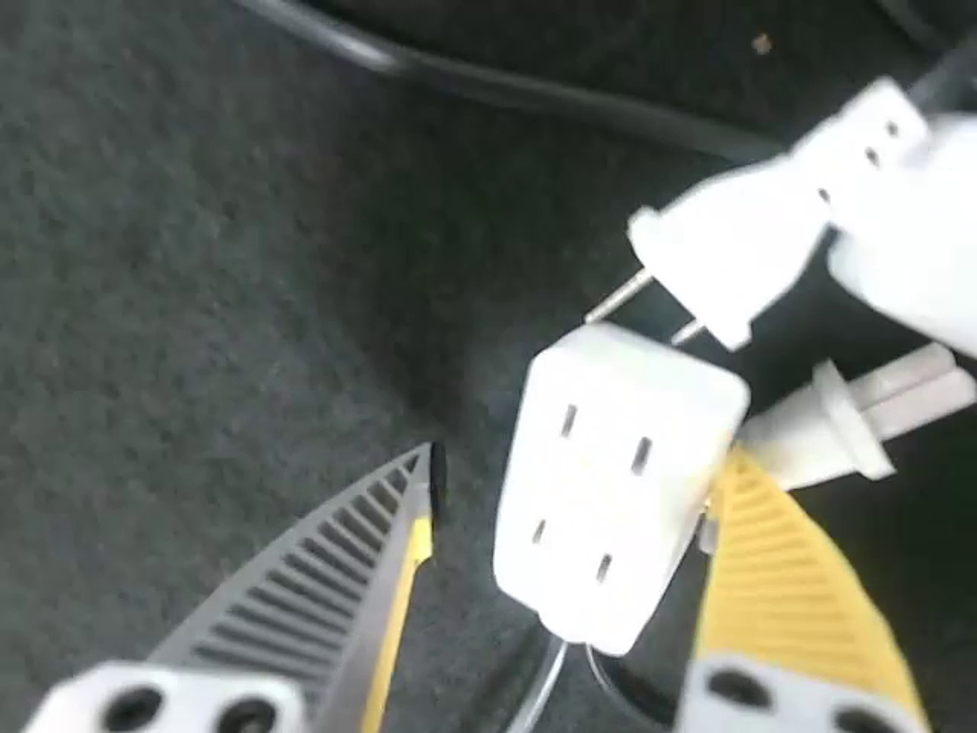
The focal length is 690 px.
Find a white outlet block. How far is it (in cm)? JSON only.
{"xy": [619, 489], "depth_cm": 11.5}
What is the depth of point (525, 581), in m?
0.126
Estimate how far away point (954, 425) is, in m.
0.127
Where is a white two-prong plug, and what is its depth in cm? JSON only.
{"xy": [733, 260], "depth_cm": 10.3}
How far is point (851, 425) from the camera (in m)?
0.110
